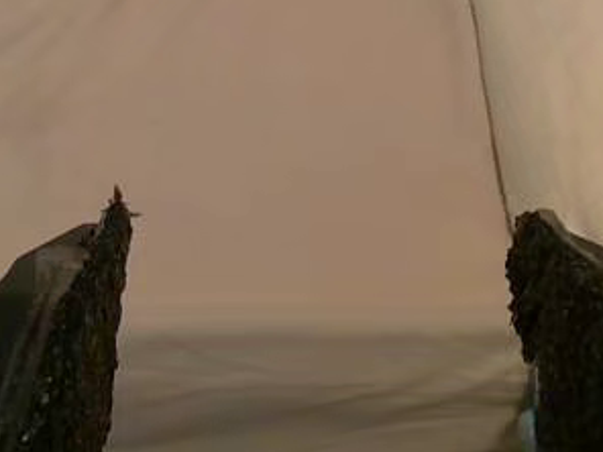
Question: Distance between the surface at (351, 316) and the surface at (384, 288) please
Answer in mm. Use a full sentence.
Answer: The vector from the surface at (351, 316) to the surface at (384, 288) has a length of 21 mm.

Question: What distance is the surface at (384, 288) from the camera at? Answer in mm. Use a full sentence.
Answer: The surface at (384, 288) lies at roughly 403 mm from the camera.

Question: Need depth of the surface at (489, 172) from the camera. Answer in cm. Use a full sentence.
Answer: The distance between the lens and the surface at (489, 172) is 42.0 cm.

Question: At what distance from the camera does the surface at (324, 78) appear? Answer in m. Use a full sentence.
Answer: In camera coordinates, the surface at (324, 78) has a depth of 0.452 m.

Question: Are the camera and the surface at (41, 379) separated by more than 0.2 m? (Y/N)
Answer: N

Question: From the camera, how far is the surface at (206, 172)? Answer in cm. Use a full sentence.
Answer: From where the picture was taken, the surface at (206, 172) is about 43.5 cm away.

